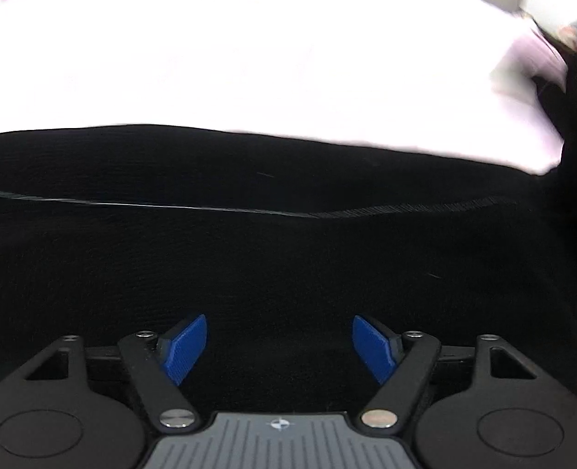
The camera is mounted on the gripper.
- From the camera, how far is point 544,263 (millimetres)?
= 231
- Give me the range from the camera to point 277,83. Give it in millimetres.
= 359
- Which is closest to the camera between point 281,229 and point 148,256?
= point 148,256
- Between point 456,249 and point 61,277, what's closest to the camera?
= point 61,277
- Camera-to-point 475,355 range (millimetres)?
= 83
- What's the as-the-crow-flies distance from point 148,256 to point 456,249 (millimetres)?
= 209
